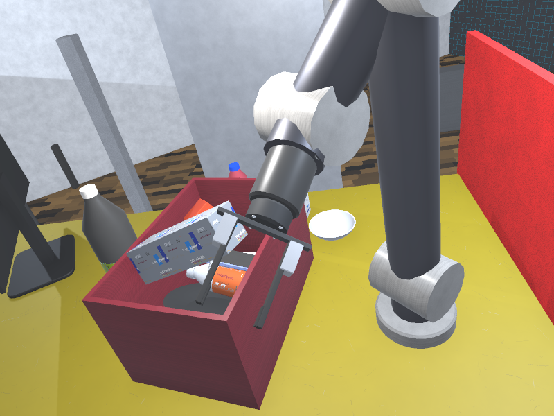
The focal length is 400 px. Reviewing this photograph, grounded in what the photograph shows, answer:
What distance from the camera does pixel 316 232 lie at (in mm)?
1021

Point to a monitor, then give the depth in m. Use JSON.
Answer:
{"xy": [18, 218], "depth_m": 1.035}

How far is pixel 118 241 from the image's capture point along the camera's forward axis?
31.68 inches

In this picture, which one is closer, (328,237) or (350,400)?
(350,400)

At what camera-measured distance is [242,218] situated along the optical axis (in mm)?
484

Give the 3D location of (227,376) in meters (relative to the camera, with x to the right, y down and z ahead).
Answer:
(-0.079, 0.267, 0.640)

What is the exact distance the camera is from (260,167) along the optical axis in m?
2.056

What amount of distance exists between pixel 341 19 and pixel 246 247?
651mm

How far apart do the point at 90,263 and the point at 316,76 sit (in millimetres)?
898

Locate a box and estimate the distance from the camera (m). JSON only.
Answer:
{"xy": [182, 246], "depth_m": 0.661}

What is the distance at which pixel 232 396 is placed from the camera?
67.4cm

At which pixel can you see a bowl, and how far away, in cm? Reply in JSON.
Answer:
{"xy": [332, 224], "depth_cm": 104.7}

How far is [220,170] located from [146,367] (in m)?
1.451

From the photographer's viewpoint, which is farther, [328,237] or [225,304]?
[328,237]

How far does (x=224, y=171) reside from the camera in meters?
2.083

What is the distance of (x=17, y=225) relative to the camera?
1042mm

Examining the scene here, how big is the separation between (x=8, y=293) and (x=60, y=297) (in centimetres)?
15.7

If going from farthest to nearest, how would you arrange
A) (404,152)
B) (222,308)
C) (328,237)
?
(328,237)
(222,308)
(404,152)

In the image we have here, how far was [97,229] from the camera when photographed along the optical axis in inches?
30.72

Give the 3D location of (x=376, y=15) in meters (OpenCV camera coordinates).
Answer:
(0.105, -0.203, 0.426)
